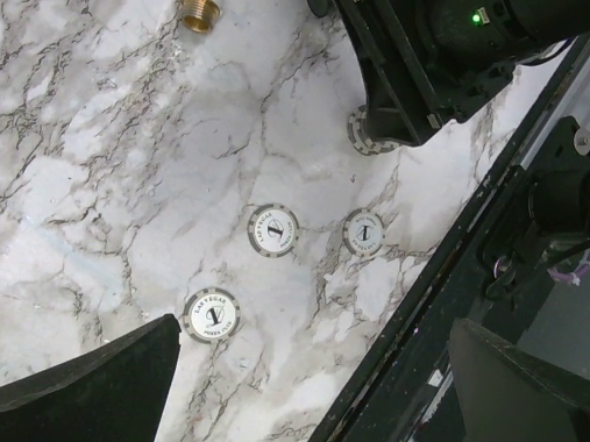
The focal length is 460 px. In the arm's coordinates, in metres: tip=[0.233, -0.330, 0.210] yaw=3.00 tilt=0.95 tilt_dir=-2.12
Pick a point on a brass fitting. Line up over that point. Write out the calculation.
Brass fitting: pixel (201, 12)
Going straight down, the gripper lands at: (189, 291)
Gap right in the picture ~ 0.002 m
Gap up in the picture ~ 0.178 m
Picture right, in the arm's axes = (cos(yaw), sin(yaw)) = (cos(3.00), sin(3.00)) = (-0.990, 0.141)
Picture up, in the arm's axes = (-sin(yaw), cos(yaw)) = (-0.141, -0.990)
Move = gap right * picture right + gap up * picture up = 0.002 * (-0.990, 0.141) + 0.178 * (-0.141, -0.990) = (-0.027, -0.176) m
Goal = tip + move = (0.233, -0.330) + (-0.027, -0.176) = (0.206, -0.506) m
Length of the move = sqrt((-0.027)**2 + (-0.176)**2) = 0.178 m
Lined up to begin with (within 0.02 m)? 0.178 >= 0.02, so no
